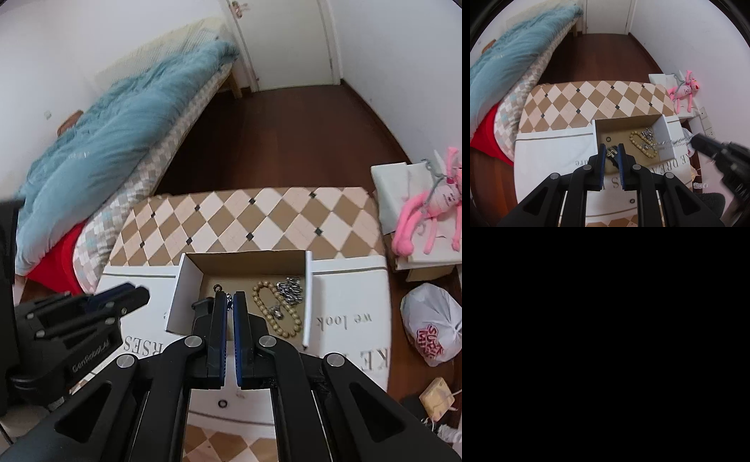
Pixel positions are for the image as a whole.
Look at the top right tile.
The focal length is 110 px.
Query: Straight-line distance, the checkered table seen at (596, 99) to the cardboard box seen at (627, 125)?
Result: 13.4 cm
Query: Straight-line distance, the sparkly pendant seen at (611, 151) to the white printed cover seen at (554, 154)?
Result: 15.5 cm
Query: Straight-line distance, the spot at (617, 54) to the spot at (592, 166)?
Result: 149.9 cm
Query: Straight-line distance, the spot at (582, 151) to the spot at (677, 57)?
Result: 111.8 cm
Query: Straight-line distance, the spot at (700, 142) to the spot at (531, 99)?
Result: 47.0 cm
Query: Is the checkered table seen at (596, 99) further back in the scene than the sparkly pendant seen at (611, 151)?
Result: yes
